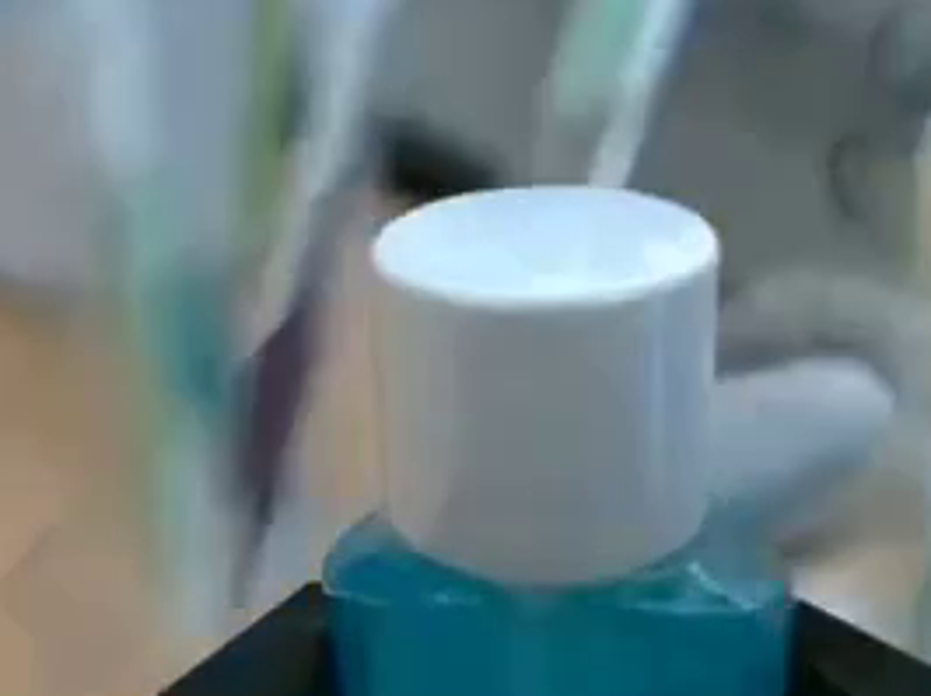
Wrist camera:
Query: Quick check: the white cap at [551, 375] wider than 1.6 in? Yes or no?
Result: No
